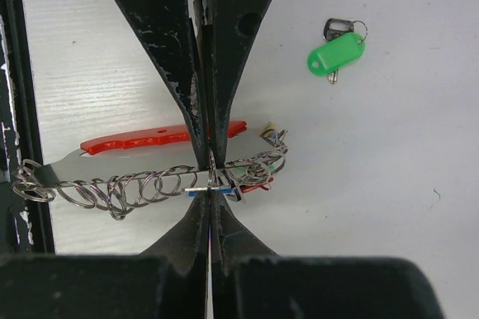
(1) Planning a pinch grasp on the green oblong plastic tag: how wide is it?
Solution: Approximately 21 millimeters.
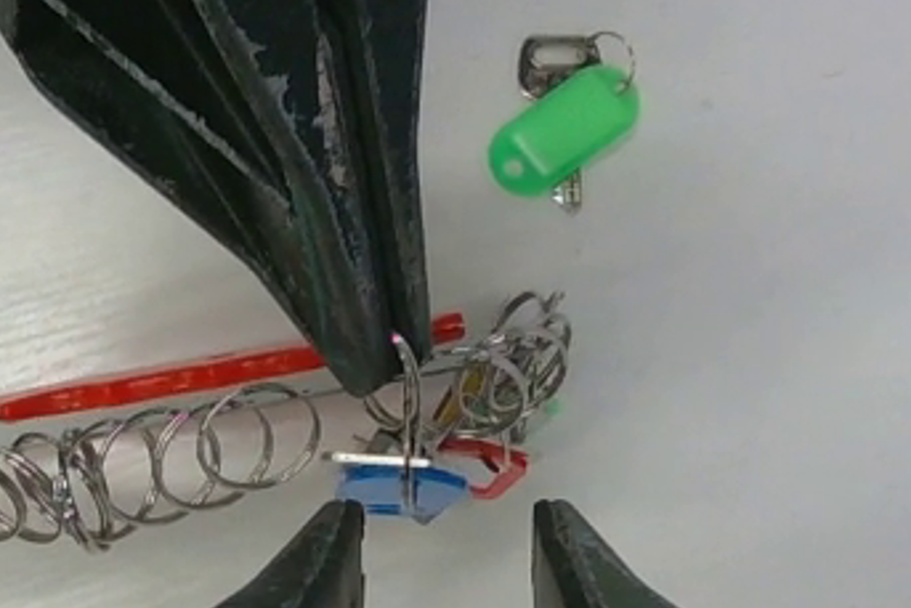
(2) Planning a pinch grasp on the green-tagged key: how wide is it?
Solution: Approximately 22 millimeters.
